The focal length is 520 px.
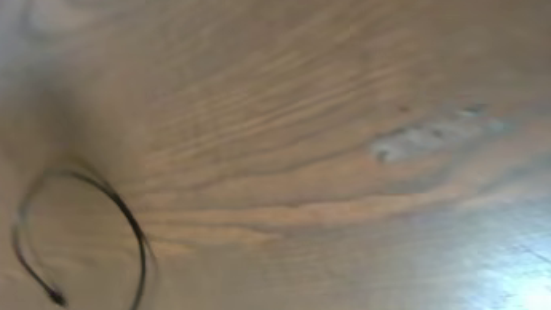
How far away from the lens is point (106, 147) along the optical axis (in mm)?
510

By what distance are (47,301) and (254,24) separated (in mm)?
495

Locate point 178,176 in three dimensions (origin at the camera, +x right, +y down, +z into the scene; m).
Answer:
(-0.079, 0.018, 0.449)

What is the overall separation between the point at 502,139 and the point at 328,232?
0.140m

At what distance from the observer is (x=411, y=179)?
0.306 meters

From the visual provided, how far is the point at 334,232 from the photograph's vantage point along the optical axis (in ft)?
1.163

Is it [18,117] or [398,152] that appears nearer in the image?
[398,152]

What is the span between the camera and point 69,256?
1.998 feet

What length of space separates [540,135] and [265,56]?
186 millimetres

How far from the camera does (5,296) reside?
757 mm

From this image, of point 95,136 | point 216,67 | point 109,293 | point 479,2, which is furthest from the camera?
point 109,293

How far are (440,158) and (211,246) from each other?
22.5 cm

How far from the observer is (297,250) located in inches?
15.01

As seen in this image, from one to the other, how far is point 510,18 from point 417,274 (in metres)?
0.163

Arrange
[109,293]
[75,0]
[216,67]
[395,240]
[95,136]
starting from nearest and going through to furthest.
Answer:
1. [395,240]
2. [216,67]
3. [75,0]
4. [95,136]
5. [109,293]

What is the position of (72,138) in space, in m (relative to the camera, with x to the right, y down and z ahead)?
(-0.197, -0.016, 0.542)

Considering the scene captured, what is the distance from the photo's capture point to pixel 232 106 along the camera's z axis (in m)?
0.389

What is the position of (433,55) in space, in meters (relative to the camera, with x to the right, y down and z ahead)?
(0.088, -0.055, 0.280)

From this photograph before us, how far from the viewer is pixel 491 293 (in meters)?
0.289

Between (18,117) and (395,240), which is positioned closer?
(395,240)

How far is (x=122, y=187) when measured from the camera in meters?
0.508

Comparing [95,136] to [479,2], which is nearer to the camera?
[479,2]

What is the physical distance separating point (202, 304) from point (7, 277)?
0.392 meters
